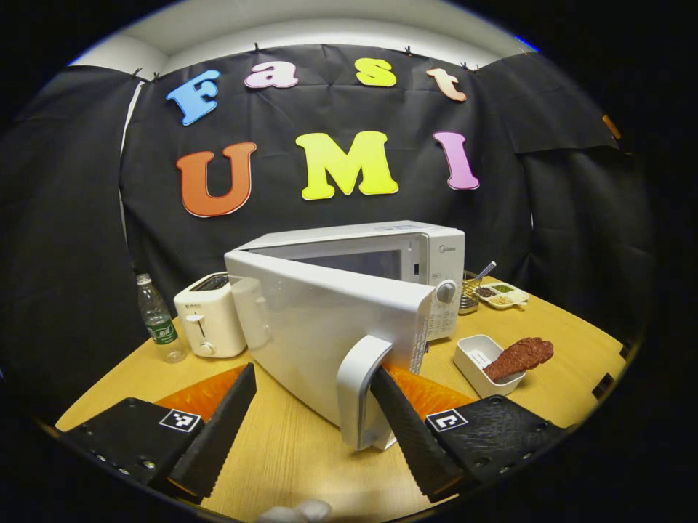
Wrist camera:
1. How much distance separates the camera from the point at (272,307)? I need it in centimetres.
~23.8 cm
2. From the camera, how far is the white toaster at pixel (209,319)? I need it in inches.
~14.1 in
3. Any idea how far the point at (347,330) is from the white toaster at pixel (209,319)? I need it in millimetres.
~328 mm
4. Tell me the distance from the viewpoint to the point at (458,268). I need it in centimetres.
~36.9 cm
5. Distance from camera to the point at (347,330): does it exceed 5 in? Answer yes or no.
yes
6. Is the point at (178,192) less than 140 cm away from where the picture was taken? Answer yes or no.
yes
